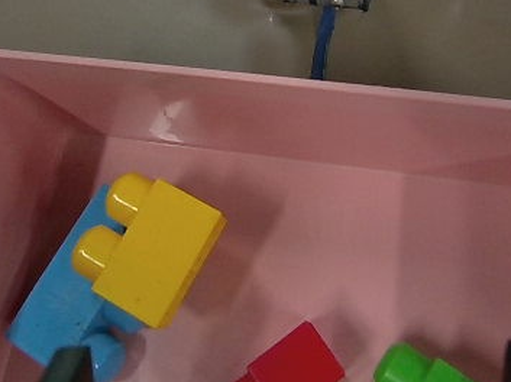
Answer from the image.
Q: By how much, and which way, is the red block located at column 297, row 369 off to the side of the gripper? Give it in metres.
A: right 0.012 m
Q: what's the side-to-side gap from the fingers to the yellow block located at column 144, row 271
Give it in metres.
A: left 0.061 m
Q: Give the along-axis distance from the fingertip plane to the red block located at column 297, row 369. Give it in metres.
A: about 0.153 m
